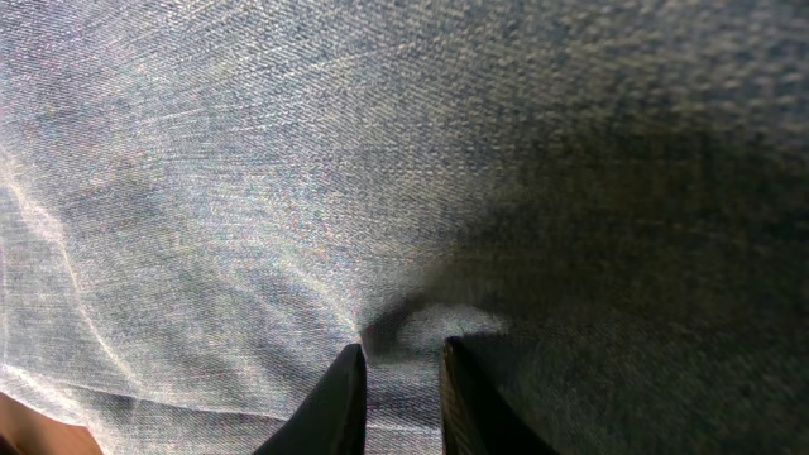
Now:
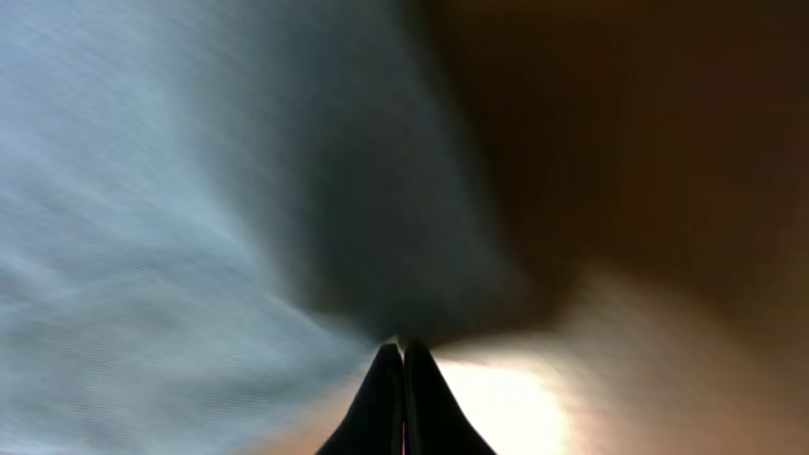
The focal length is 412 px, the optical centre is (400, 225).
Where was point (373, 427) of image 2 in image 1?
on the gripper
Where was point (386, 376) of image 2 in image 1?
on the gripper
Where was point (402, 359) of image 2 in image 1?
on the gripper
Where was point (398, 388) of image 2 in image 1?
on the gripper
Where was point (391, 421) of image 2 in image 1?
on the gripper
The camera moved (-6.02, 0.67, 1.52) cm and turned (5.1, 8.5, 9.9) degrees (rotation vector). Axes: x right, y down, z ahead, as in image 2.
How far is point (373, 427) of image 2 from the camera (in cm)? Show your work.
In image 1: it moves with the camera, so can't triangulate
Depth ≈ 5.9 cm
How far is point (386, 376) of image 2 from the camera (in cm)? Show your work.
In image 1: it moves with the camera, so can't triangulate
Depth ≈ 7.5 cm
